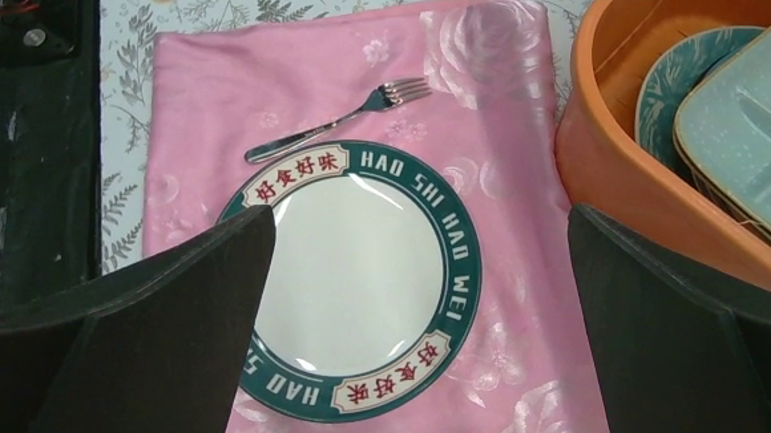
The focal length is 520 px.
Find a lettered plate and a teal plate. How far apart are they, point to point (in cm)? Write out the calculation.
Lettered plate: pixel (368, 307), depth ≈ 37.5 cm
Teal plate: pixel (699, 55), depth ≈ 40.9 cm
Offset in the image plane ≈ 31.9 cm
Depth offset = 40.9 − 37.5 = 3.4 cm
Straight-line distance = √(offset in the image plane² + depth offset²) = √(31.9² + 3.4²) = 32.1 cm
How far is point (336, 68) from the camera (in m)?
0.46
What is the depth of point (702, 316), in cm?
7.7
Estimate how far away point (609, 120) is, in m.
0.26
